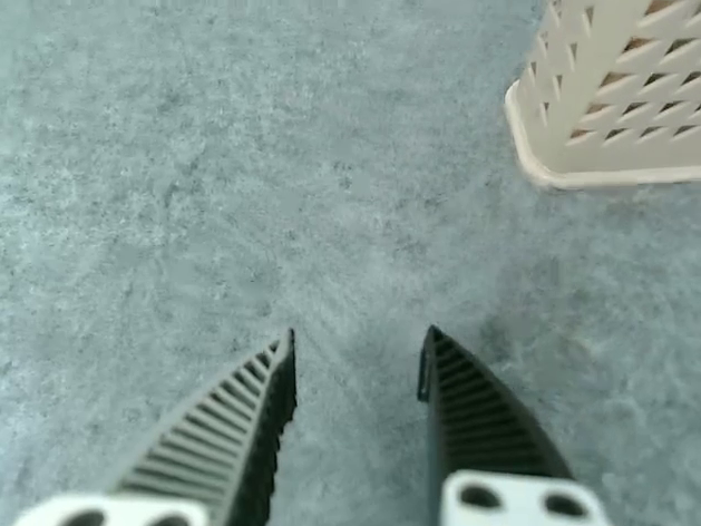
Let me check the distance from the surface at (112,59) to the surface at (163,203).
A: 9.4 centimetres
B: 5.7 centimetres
A
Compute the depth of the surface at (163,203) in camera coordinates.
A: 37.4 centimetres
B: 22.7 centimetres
B
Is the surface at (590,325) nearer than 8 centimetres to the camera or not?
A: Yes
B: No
B
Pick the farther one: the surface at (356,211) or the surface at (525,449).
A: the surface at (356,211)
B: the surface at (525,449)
A
